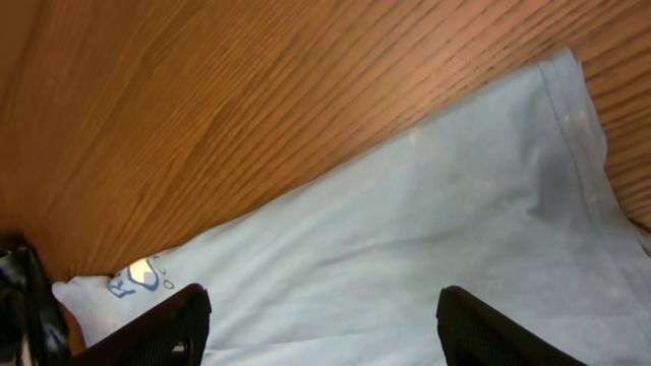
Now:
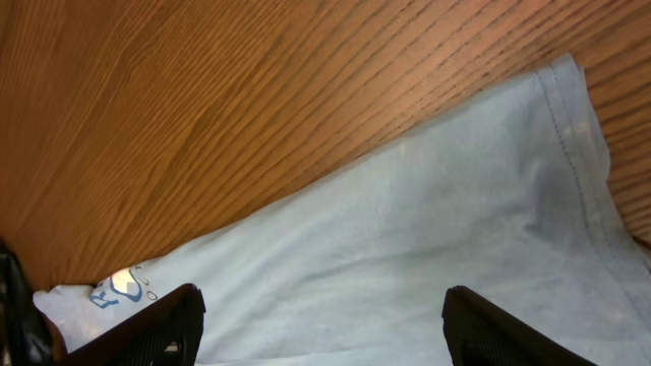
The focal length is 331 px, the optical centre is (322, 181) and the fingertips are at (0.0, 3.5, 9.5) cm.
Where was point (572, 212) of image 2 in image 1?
[571, 194]
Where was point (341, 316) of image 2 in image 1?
[352, 301]
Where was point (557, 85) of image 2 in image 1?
[557, 77]
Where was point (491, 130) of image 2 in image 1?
[496, 119]
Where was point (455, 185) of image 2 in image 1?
[462, 172]
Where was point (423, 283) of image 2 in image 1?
[431, 266]
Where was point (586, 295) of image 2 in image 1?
[584, 273]
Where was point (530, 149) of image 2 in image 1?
[532, 137]
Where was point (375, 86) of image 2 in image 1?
[387, 81]
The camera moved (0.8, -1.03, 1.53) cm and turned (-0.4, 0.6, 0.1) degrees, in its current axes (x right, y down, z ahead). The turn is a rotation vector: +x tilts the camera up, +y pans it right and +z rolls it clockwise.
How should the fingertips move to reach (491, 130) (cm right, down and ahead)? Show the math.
Match in image 1: (496, 119)
Lens distortion: small, but there's too little parallax to triangulate reliably
Depth by eye: about 18.9 cm
Right of the camera = (x - centre x) * depth / focal length = (491 - 322) * 18.9 / 331 = 9.6 cm
Down from the camera = (y - centre y) * depth / focal length = (130 - 181) * 18.9 / 331 = -2.9 cm
Offset = (right, down, depth) - fingertips = (9.6, -2.9, 18.9) - (0.0, 3.5, 9.5) = (9.6, -6.4, 9.4) cm
Between the fingers? no
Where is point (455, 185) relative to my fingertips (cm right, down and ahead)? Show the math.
Match in image 1: (462, 172)
Lens distortion: small
With the camera's turn undone = (462, 172) rotated by (0.4, -0.6, -0.1) degrees = (458, 169)
Parallax in y = 169 - 185 = -16 px
Pixels from centre = 169 - 181 = -12 px
Depth = (focal length * move down - pixels from centre * move ahead) / parallax = (331 * (-1.03) - (-12) * 1.53) / (-16) = (-340.93 - (-18.36)) / (-16) = -322.57 / (-16) = 20.2 cm
Right of the camera = (x - centre x) * depth / focal length = (455 - 322) * 20.2 / 331 = 8.1 cm
Down from the camera = (y - centre y) * depth / focal length = (185 - 181) * 20.2 / 331 = 0.2 cm
Offset = (right, down, depth) - fingertips = (8.1, 0.2, 20.2) - (0.0, 3.5, 9.5) = (8.1, -3.3, 10.7) cm
Between the fingers? no
